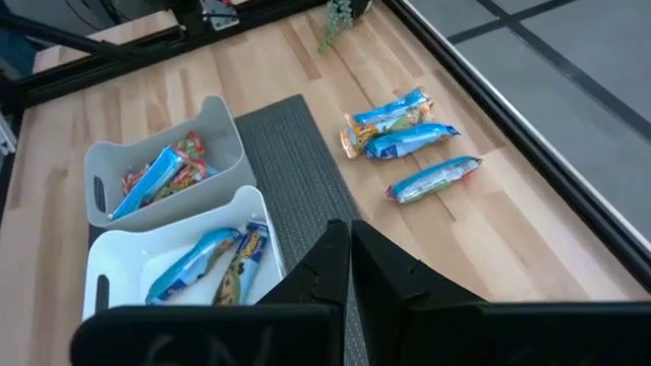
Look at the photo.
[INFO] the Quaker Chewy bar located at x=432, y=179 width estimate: 30 mm
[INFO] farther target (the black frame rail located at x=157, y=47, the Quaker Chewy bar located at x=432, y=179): the black frame rail
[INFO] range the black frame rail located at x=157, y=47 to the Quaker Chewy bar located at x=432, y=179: 578 mm
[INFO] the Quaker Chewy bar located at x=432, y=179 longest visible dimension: 123 mm
